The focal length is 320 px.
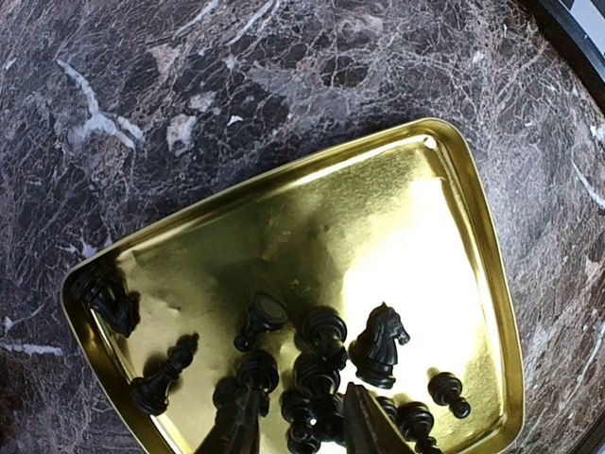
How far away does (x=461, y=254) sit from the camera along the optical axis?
0.125 m

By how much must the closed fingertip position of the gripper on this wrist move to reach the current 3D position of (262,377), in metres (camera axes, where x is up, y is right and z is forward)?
(-0.006, -0.015, 0.029)

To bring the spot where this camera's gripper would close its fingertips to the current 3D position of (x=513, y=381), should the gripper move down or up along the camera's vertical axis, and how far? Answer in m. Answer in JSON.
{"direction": "down", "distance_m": 0.022}

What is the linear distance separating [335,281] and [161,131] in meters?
0.092

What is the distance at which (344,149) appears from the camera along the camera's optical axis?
0.366 ft

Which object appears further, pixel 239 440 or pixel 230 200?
pixel 230 200

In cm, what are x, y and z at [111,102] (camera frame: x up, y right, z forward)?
(5.4, -7.9, 11.8)

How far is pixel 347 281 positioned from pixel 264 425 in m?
0.078

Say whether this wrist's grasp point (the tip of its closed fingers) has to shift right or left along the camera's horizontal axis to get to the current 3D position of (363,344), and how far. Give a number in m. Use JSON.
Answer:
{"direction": "right", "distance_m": 0.025}

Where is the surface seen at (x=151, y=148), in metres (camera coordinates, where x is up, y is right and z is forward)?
(0.032, -0.058, 0.120)

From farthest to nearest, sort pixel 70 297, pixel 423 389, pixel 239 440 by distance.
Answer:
pixel 423 389 → pixel 70 297 → pixel 239 440

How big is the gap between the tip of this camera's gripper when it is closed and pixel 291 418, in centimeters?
3.8

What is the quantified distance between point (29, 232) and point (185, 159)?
3.57 inches

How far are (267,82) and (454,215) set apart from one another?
0.093 meters

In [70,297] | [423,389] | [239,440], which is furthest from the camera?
[423,389]

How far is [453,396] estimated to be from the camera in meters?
0.119

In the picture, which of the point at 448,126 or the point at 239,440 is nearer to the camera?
the point at 239,440

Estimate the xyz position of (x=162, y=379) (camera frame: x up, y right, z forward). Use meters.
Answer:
(-0.063, -0.055, 0.117)

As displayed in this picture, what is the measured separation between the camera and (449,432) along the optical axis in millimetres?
132

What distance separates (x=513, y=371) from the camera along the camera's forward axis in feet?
0.401

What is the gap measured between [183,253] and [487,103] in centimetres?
14.7

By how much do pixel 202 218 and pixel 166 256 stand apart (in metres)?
0.022

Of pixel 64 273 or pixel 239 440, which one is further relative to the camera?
pixel 64 273

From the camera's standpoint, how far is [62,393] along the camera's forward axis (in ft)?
0.421

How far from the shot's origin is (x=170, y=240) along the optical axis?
0.401 feet

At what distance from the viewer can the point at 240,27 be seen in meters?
0.117

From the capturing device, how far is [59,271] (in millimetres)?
123
